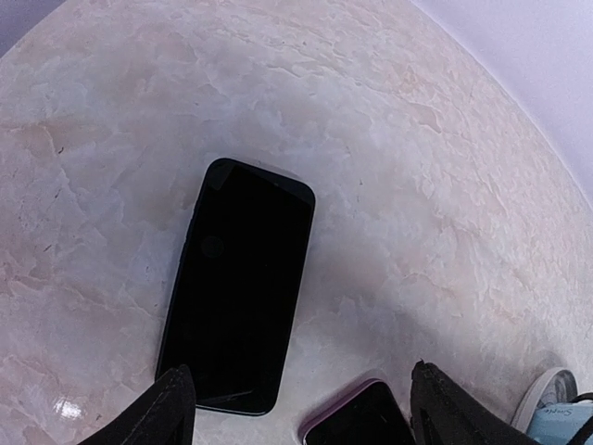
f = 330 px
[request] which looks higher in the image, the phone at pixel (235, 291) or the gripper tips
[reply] the phone at pixel (235, 291)
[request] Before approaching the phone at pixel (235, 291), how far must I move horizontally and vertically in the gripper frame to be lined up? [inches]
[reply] left by 1.4, down by 1.1
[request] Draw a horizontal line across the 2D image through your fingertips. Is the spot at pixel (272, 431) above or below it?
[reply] below
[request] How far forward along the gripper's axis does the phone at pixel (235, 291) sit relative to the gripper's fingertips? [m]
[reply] 0.083
